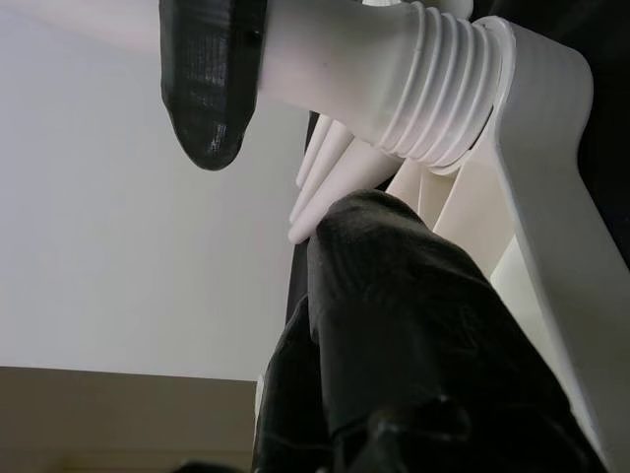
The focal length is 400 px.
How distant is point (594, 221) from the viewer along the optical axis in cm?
13.1

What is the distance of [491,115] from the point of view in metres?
0.141

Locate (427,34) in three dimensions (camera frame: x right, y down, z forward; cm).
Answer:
(3.8, -6.9, 13.8)

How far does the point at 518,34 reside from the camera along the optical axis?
138mm

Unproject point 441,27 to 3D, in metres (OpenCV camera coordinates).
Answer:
(0.043, -0.072, 0.139)

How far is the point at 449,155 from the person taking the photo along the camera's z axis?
154 mm

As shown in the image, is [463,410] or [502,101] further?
[502,101]

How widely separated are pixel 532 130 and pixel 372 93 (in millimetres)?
58

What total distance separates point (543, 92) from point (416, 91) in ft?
0.143

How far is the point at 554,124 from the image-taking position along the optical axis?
142 millimetres

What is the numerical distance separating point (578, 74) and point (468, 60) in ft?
0.135

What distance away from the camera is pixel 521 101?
0.137 meters

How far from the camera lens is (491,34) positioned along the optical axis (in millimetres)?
143

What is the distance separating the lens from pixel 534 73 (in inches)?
5.37

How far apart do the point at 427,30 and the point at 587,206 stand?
0.081 m

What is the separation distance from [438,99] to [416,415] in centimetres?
11.5

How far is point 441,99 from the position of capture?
0.463ft

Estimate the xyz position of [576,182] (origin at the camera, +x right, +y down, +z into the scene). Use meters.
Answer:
(0.091, -0.019, 0.141)

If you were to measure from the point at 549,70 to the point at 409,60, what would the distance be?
0.159 ft
